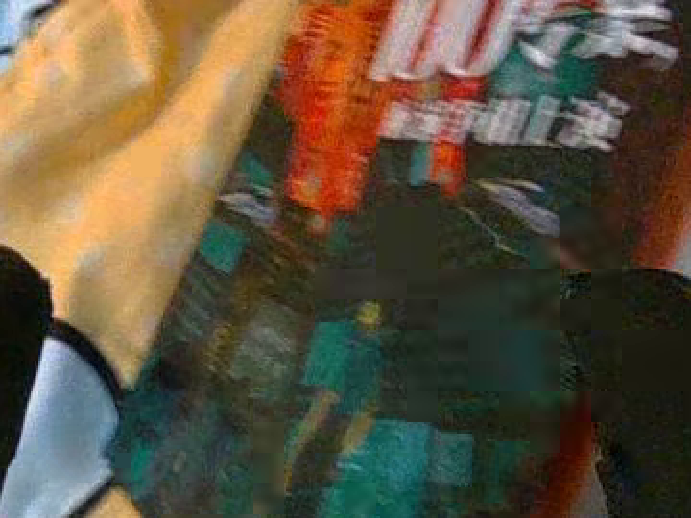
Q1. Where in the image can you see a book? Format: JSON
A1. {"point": [444, 256]}

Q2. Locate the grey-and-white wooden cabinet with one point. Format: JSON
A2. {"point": null}

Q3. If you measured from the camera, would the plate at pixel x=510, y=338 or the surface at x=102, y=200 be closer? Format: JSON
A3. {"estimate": null}

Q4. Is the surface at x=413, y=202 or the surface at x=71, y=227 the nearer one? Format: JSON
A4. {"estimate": "surface at x=413, y=202"}

